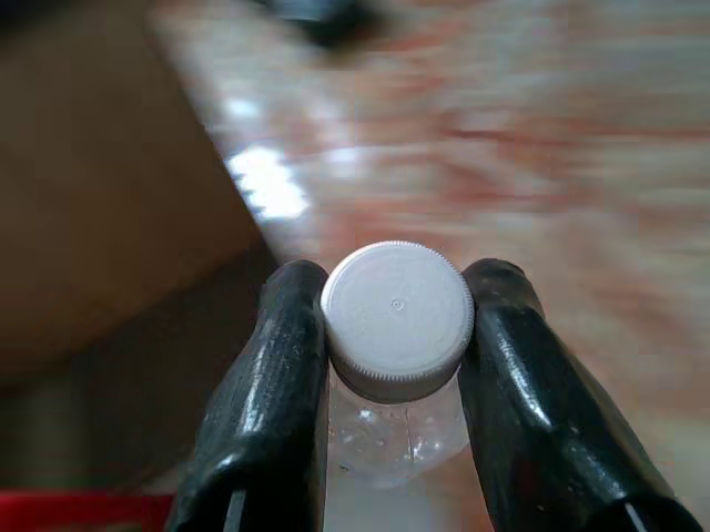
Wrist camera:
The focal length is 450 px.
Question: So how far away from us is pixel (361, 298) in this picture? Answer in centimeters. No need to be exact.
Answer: Around 8cm.

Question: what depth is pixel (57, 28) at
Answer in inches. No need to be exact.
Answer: About 33in from the camera.

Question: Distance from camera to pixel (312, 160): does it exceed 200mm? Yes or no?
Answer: yes

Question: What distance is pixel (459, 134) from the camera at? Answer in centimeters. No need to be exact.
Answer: 32cm.

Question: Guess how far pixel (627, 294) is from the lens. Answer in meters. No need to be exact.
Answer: Roughly 0.23m from the viewpoint.

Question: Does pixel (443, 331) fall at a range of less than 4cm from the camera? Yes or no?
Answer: no

